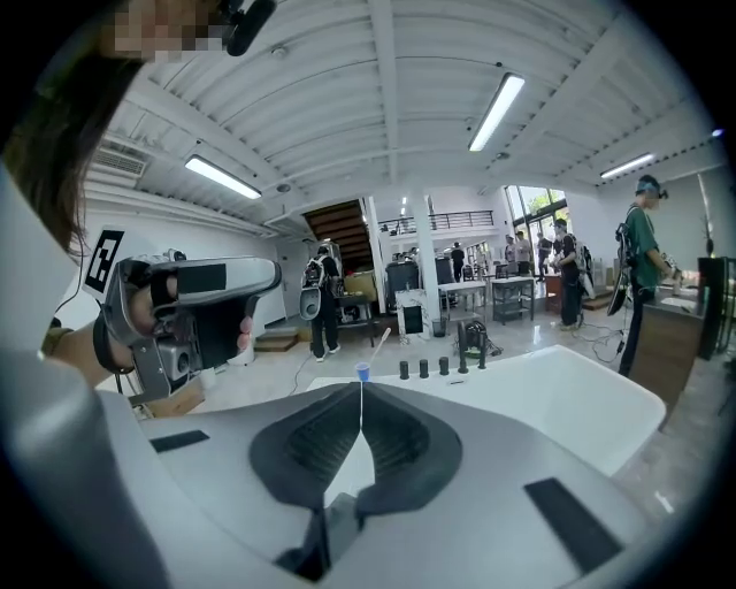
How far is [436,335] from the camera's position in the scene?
265.8 centimetres

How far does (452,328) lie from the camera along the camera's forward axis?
2732 mm

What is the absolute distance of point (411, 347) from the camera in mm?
2418

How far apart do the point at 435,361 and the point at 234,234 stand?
4146 millimetres

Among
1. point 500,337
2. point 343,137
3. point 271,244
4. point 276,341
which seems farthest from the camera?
point 271,244

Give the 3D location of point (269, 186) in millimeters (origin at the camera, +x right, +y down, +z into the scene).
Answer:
(-1333, -1569, 2035)

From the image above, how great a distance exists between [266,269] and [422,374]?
833 millimetres

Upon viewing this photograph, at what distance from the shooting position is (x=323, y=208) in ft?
10.924

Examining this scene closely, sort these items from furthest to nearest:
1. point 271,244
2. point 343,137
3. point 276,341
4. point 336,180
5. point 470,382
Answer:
point 271,244 → point 276,341 → point 336,180 → point 343,137 → point 470,382

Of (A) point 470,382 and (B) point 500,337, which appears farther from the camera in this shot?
(B) point 500,337

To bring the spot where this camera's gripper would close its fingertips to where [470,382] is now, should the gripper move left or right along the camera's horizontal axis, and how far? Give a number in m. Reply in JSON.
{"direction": "right", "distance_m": 0.519}

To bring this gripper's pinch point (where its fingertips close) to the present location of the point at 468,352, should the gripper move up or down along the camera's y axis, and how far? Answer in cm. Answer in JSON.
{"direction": "down", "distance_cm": 57.9}

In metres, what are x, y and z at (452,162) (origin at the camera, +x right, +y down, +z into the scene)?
(1.468, -2.232, 2.257)

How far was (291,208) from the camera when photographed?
2.937 meters

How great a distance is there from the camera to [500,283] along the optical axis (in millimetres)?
2486

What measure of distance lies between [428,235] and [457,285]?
968 millimetres

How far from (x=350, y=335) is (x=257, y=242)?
9.936 ft

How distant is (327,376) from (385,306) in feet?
5.803

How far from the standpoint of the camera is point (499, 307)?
2624 mm

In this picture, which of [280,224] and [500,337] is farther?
[280,224]

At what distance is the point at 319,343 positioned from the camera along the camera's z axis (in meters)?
2.370

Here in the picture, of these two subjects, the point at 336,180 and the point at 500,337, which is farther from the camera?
the point at 336,180

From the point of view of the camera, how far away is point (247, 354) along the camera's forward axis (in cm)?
247.4

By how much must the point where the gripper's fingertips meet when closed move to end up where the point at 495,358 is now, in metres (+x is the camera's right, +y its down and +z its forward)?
(1.523, 0.650, 1.555)

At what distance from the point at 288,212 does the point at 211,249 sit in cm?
155.4

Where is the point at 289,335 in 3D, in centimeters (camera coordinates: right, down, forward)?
(-147.7, 75.0, 324.1)

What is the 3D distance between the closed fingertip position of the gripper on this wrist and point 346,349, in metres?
2.738
